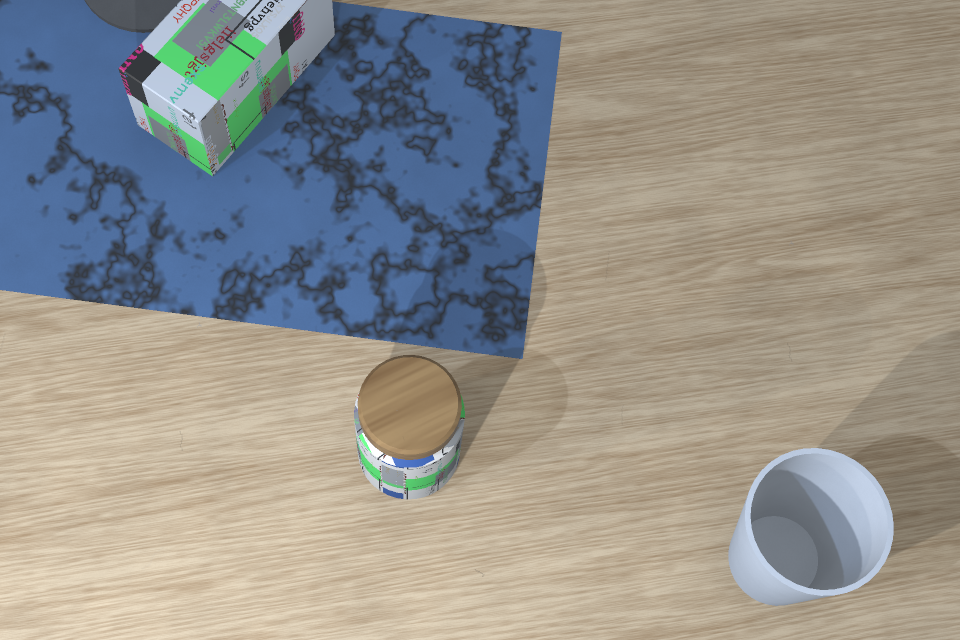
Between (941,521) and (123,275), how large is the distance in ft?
1.677

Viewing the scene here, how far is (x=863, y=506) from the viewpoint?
2.718 feet

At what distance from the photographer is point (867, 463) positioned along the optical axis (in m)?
0.920

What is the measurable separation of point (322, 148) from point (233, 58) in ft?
0.300

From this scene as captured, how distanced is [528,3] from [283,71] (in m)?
0.173

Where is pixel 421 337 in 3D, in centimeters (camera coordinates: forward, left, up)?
(93.3, 3.5, -1.1)

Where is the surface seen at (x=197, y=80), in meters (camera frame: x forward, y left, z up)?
(0.902, 0.165, 0.140)

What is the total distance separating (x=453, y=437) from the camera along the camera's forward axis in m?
0.828

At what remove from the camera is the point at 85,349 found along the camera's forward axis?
3.020ft

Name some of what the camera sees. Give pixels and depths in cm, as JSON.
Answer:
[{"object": "jar", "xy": [409, 426], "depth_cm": 81.1}]

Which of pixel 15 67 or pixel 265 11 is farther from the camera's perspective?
pixel 15 67

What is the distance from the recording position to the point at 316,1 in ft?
3.082

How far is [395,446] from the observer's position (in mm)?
807

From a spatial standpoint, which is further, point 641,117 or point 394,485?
point 641,117

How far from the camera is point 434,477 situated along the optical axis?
0.859m

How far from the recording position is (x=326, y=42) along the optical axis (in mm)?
995

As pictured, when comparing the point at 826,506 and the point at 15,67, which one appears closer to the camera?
the point at 826,506

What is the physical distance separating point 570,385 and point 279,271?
191mm
